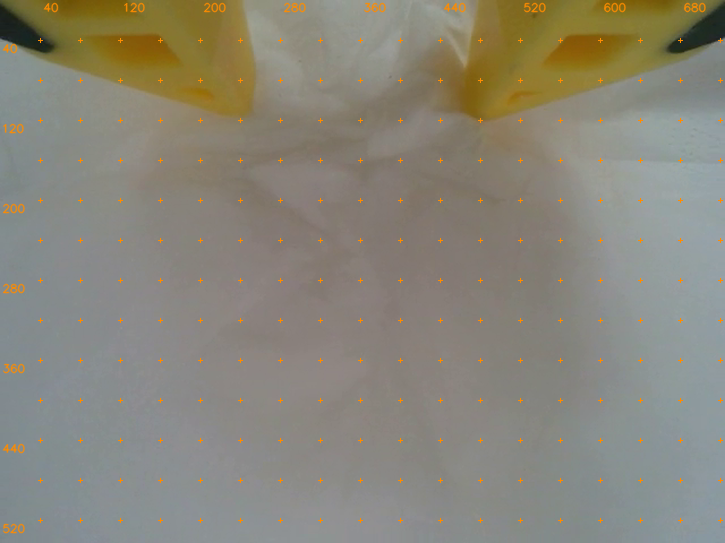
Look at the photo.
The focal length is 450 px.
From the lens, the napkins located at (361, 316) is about 84 millimeters away.
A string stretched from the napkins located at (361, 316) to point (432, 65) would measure 51 millimeters.
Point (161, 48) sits 71 millimeters from the camera.
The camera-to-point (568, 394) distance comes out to 81 millimeters.
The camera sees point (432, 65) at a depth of 88 millimeters.
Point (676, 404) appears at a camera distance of 81 millimeters.
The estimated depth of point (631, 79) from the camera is 87 millimeters.
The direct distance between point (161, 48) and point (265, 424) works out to 67 millimeters.
